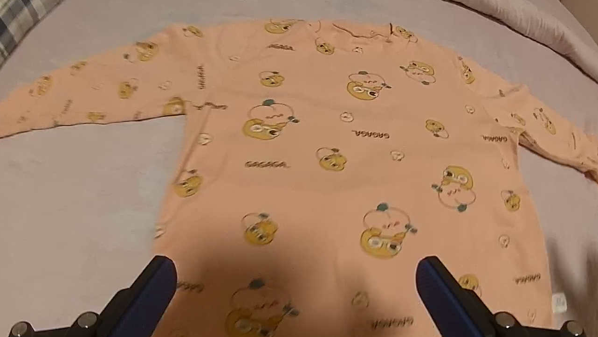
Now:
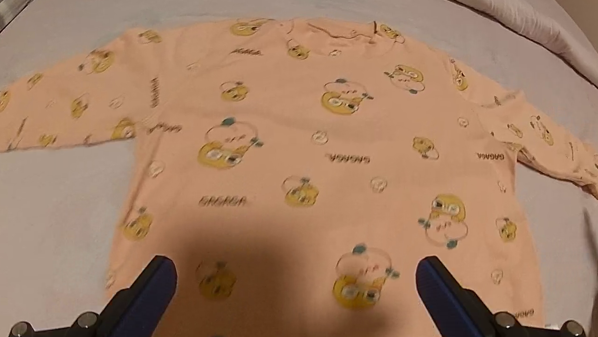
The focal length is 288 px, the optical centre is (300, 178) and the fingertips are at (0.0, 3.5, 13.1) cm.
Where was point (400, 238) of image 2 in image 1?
[417, 199]
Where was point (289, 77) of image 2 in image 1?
[318, 68]
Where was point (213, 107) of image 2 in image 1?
[254, 91]
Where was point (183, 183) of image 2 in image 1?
[230, 150]
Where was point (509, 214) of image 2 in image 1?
[513, 187]
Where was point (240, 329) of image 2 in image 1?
[280, 272]
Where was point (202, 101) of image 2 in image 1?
[244, 86]
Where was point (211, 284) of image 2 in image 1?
[255, 232]
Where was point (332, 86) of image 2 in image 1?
[355, 76]
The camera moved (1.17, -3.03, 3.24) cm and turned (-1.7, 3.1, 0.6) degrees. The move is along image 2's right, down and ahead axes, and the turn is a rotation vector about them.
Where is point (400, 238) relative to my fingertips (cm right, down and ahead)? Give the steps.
In image 1: (417, 199)
Lens distortion: small
Without the rotation = (417, 199) rotated by (1.7, -3.1, -0.6) degrees = (399, 189)
Shift in y = 189 − 238 = -49 px
Pixels from centre = 189 − 178 = 11 px
Depth = (focal length × move down − pixels from centre × move ahead) ÷ shift = (288 × (-3.03) − 11 × 3.24) ÷ (-49) = (-872.64 − 35.64) ÷ (-49) = -908.28 ÷ (-49) = 18.5 cm
Right of the camera ≈ 6.9 cm
Down from the camera ≈ 4.1 cm
Offset = (right, down, depth) − fingertips = (6.9, 4.1, 18.5) − (0.0, 3.5, 13.1) = (6.9, 0.6, 5.4) cm
Between the fingers? no
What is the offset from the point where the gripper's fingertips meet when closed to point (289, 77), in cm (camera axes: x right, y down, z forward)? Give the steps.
In image 1: (318, 68)
Lens distortion: too large to triangulate
Depth ≈ 23.2 cm
Right of the camera ≈ -0.9 cm
Down from the camera ≈ -8.5 cm
Offset = (right, down, depth) − fingertips = (-0.9, -8.5, 23.2) − (0.0, 3.5, 13.1) = (-0.9, -12.0, 10.1) cm
Between the fingers? no
